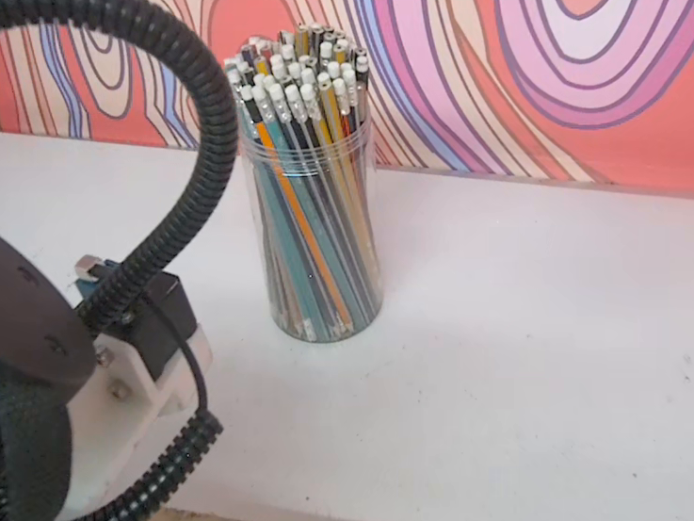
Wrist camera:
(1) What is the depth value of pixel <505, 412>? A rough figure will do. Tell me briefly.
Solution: Roughly 40cm from the viewpoint.
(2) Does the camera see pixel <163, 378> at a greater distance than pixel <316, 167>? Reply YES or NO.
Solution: NO
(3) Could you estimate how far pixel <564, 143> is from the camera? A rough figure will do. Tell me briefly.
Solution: Maybe 58cm.
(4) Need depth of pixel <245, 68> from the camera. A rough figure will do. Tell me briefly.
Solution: Maybe 36cm.
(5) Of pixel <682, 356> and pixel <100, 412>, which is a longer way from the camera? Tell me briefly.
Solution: Pixel <682, 356> is more distant.
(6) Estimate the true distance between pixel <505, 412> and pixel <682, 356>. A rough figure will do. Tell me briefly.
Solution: Looks like 13cm.
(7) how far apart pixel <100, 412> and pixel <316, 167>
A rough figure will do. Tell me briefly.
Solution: approx 19cm
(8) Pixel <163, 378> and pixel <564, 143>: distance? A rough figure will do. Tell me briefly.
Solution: My estimate is 46cm.
